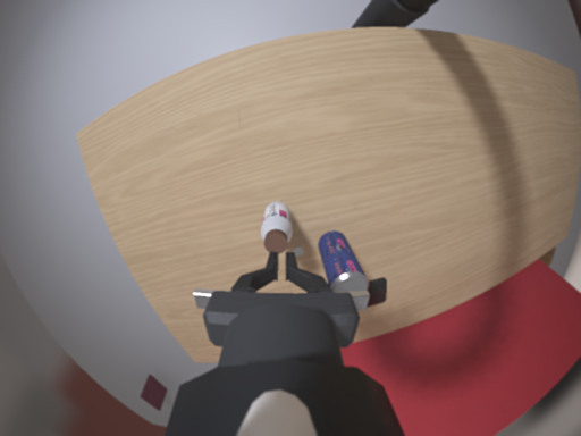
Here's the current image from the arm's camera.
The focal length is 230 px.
estimated 3D distance, the can located at [340, 263] to the bottle located at [276, 227] (centimetres):
10.0
distance between the spot at [440, 302] and the spot at [285, 193] (centimetres):
49.9
nearer of the spot at [516, 308] and the spot at [193, 142]:
spot at [193, 142]
sensor-to-bottle located at [276, 227] distance (centimetres):
29.8
real distance the spot at [58, 212] to the spot at [436, 53] (centimetres):
245.3
camera-to-spot at [440, 302] distance (centimetres):
49.3
